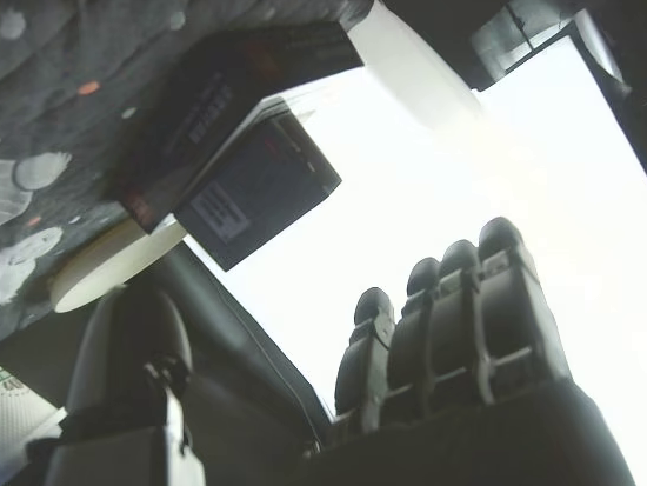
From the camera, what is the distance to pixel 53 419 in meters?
0.281

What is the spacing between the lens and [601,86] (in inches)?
11.65

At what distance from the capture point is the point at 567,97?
0.303m

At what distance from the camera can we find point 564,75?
29.9cm

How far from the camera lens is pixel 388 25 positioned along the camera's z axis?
0.910ft

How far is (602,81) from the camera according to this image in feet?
0.969

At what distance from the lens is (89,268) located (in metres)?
0.316

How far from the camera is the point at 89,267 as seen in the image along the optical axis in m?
0.316

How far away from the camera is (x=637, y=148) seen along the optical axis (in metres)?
0.306
